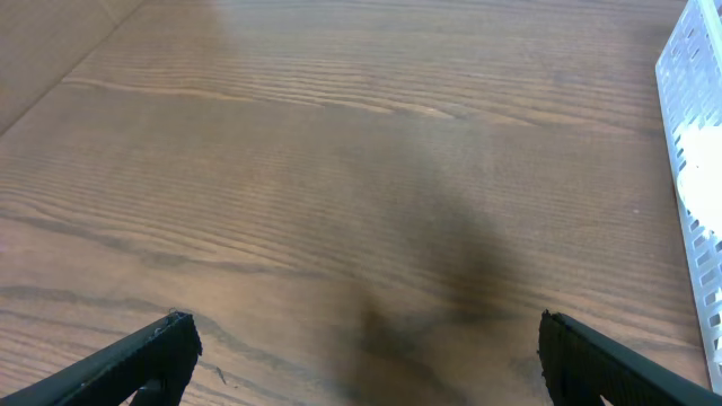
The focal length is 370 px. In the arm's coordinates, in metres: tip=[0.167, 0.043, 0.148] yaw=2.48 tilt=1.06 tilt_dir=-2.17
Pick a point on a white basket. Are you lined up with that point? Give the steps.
White basket: at (690, 60)
Going straight down, the gripper lands at: (389, 403)
Gap right in the picture ≈ 0.244 m
Gap up in the picture ≈ 0.228 m
Picture right, in the arm's axes = (cos(yaw), sin(yaw)) = (cos(2.48), sin(2.48)) = (-0.789, 0.614)
Picture up, in the arm's axes = (-sin(yaw), cos(yaw)) = (-0.614, -0.789)
Move = gap right × picture right + gap up × picture up = 0.244 × (-0.789, 0.614) + 0.228 × (-0.614, -0.789) = (-0.333, -0.030) m
New position = tip + move = (0.167, 0.043) + (-0.333, -0.030) = (-0.166, 0.013) m
Distance to move = √((-0.333)² + (-0.030)²) = 0.334 m
Lined up (within 0.02 m)? 0.334 ≥ 0.02, so no
